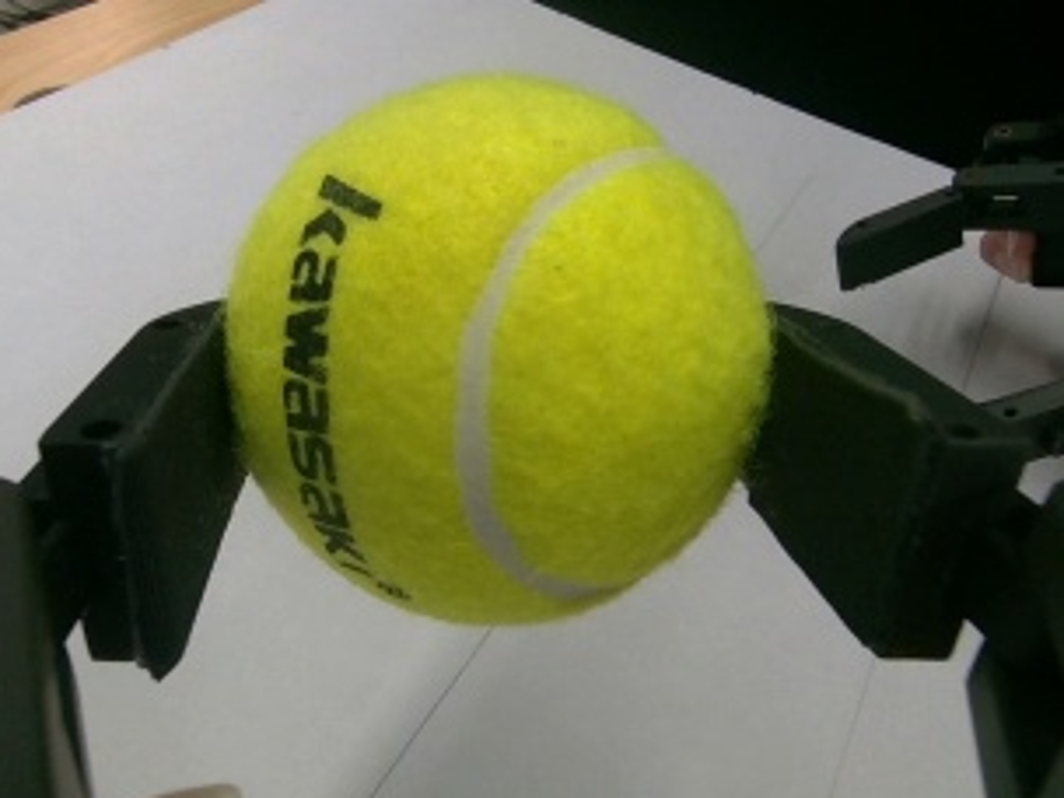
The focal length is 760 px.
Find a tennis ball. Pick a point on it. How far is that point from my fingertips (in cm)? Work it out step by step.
Where the fingertips would meet: at (474, 387), depth ≈ 10.8 cm
Tennis ball: at (498, 316), depth ≈ 6.4 cm
Forward = object depth − fingertip depth = 6.4 − 10.8 = -4.4 cm
Right of the fingertips ≈ 0.0 cm
Down from the fingertips ≈ -0.4 cm
Total distance = √(forward² + right² + down²) = √((-4.4)² + 0.0² + (-0.4)²) = 4.4 cm
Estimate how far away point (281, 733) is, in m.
0.185
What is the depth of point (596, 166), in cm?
6.8
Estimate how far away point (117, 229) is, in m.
0.294
